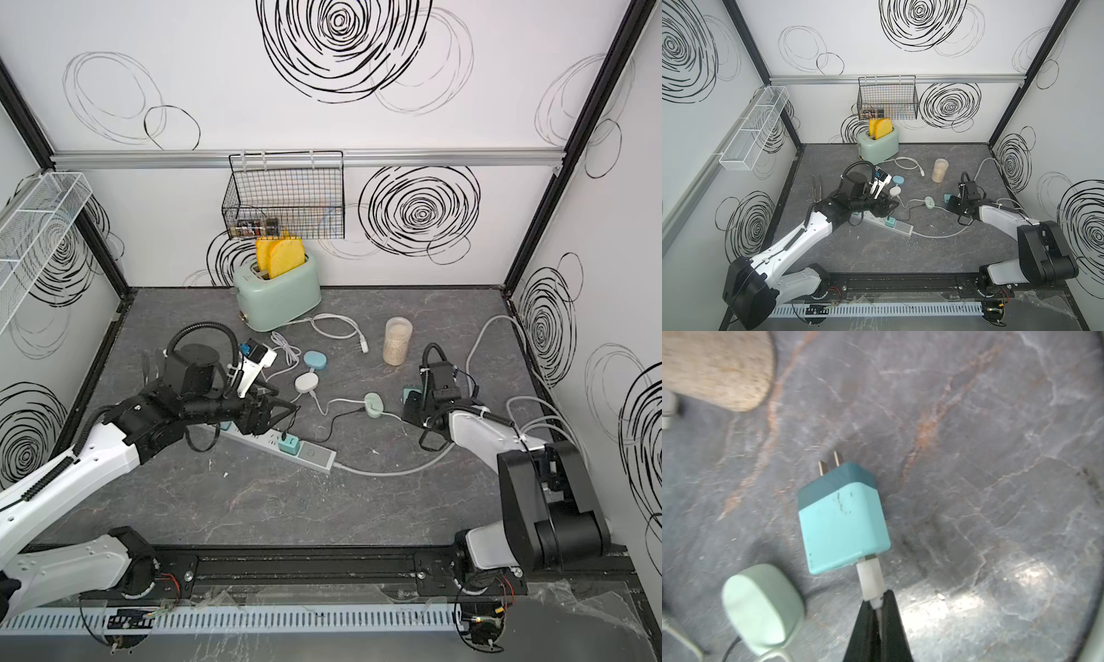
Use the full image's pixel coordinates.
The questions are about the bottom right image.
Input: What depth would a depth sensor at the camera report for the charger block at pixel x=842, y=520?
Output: 8.9 cm.
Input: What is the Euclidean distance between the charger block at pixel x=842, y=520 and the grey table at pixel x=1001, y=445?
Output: 10.0 cm.
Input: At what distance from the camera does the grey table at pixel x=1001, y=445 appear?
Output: 10.7 cm.
